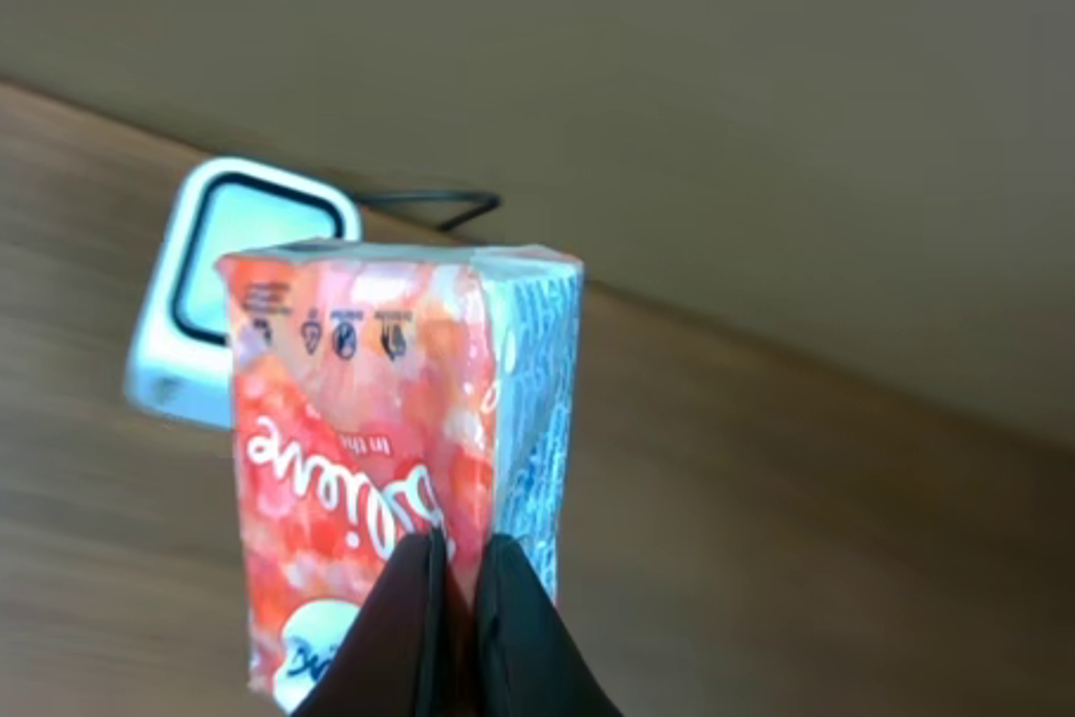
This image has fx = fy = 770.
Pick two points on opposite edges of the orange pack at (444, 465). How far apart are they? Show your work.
Real size ≈ 4.5 cm
Edges: (238, 479), (562, 458)
Apparent size = √((562 − 238)² + (479 − 458)²) = 325 px
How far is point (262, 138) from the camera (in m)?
0.468
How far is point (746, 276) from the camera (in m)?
0.508
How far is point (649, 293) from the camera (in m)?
0.551
